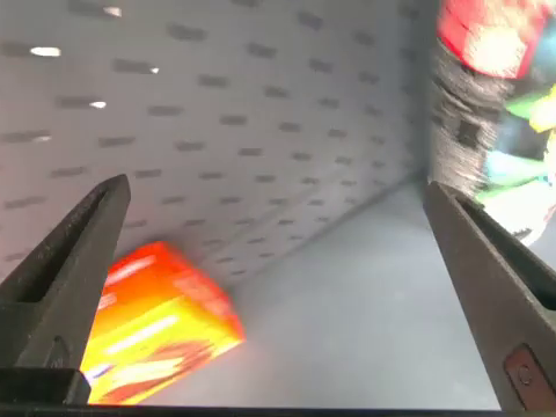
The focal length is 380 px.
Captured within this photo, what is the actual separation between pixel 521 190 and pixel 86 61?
0.214m

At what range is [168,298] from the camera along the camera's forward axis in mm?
198

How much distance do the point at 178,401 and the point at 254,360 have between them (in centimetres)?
6.2

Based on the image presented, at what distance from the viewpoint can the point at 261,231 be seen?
0.265m

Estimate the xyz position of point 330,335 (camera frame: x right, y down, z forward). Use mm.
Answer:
(37, 88, 266)

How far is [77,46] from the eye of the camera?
0.440 feet

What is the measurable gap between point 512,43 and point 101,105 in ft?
0.517

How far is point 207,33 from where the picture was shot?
0.506ft

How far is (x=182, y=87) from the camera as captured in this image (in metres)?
0.165

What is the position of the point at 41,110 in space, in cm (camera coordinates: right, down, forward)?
(-9.4, -3.9, 14.3)

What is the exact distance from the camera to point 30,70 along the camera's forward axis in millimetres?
132

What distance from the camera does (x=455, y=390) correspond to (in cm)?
23.4

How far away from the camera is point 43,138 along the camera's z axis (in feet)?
0.495

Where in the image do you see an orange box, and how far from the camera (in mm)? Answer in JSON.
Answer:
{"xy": [160, 324], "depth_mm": 205}

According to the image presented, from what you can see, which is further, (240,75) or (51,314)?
(240,75)

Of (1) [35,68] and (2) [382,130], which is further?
(2) [382,130]

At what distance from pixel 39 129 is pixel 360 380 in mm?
231

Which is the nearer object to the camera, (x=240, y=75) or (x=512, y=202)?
(x=240, y=75)

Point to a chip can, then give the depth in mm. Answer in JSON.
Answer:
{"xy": [525, 104], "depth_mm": 161}
